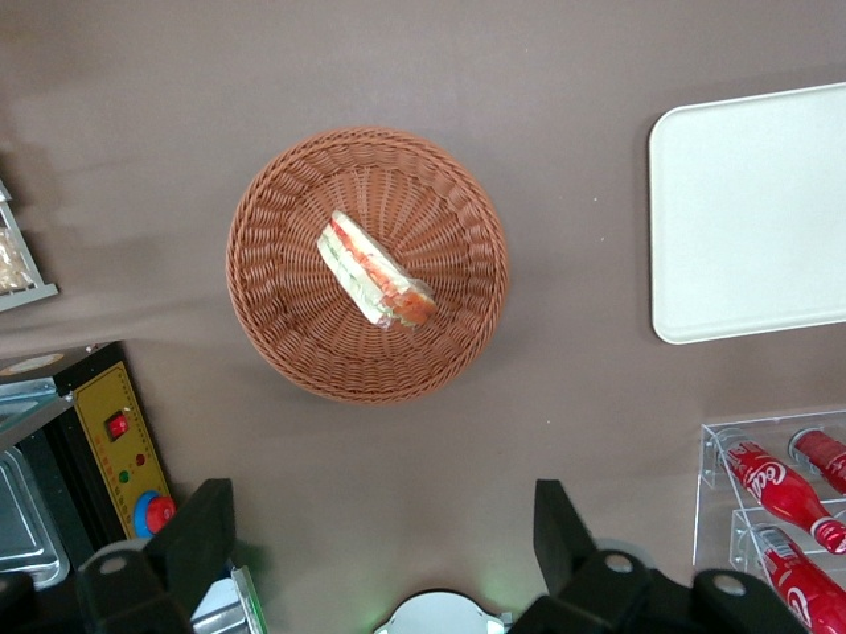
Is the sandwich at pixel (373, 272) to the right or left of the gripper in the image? Left
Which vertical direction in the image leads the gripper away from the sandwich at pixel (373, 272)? Down
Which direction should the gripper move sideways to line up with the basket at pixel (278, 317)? Left
